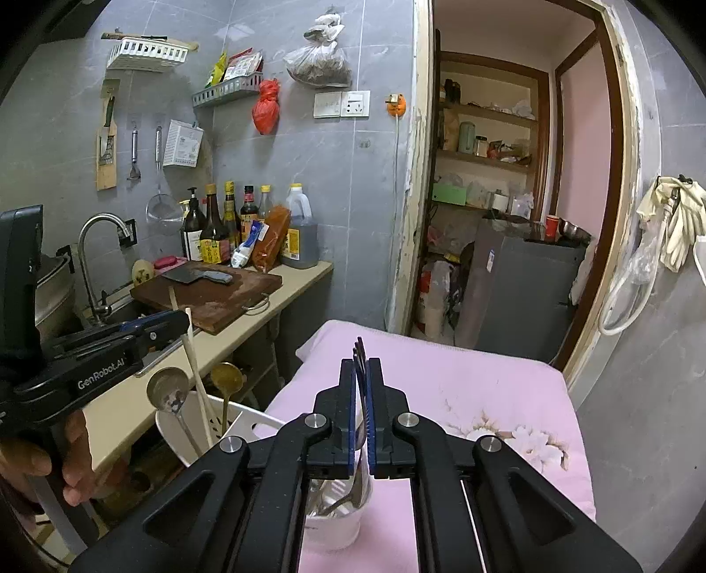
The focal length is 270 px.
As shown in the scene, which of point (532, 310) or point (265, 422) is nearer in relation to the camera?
point (265, 422)

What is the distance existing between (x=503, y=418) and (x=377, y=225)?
61.1 cm

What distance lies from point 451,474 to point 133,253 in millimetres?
941

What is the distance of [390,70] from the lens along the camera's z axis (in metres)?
0.562

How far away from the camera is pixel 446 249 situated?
72.94 inches

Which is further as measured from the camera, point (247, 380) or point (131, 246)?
point (247, 380)

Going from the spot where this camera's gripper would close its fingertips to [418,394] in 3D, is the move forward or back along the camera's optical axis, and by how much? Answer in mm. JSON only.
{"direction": "forward", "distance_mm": 258}

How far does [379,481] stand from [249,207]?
33.43 inches

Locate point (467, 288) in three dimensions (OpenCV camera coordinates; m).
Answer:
(0.670, -0.051, 1.511)

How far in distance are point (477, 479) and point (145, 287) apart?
2.628 feet

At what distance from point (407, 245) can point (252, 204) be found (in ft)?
1.719

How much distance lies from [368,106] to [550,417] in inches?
32.99

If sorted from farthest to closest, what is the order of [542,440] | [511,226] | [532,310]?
[511,226], [532,310], [542,440]

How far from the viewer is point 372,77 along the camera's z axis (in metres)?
0.584

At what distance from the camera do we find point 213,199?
2.311 feet

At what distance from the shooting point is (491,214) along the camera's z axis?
1633 mm

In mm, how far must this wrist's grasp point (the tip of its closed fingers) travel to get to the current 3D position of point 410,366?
333

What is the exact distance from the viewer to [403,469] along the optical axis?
2.55 inches

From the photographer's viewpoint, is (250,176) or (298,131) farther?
(250,176)

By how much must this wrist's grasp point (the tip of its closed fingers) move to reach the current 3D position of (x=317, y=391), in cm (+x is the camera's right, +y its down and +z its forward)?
(-5.6, 10.1, 24.9)

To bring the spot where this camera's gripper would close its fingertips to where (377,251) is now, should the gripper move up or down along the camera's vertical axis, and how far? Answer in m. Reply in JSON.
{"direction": "up", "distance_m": 0.177}

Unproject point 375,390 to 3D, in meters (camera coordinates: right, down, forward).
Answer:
(0.008, 0.034, 0.094)

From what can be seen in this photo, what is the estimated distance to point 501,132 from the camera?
1526 mm

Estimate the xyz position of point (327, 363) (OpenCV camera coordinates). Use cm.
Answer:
(-4.5, 10.8, 43.3)

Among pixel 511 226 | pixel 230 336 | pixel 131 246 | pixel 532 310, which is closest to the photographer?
pixel 230 336

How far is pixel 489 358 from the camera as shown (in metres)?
0.454

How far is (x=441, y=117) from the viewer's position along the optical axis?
5.090ft
